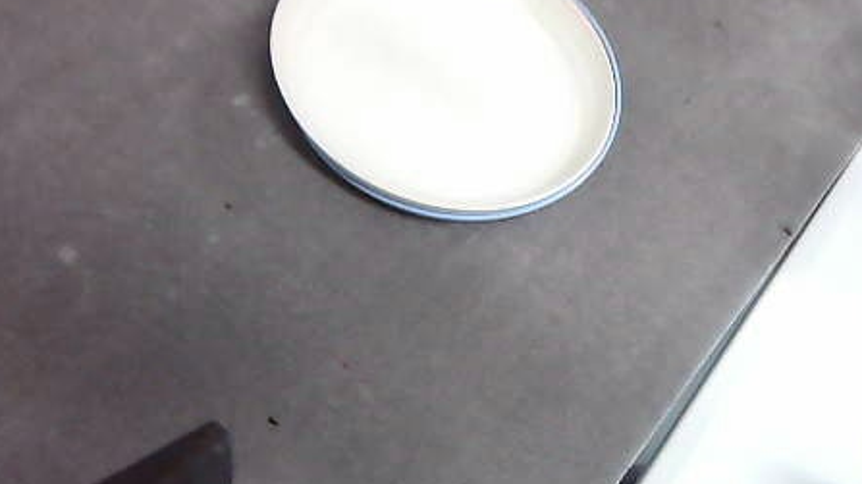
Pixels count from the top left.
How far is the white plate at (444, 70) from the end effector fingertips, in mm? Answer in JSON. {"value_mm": 442}
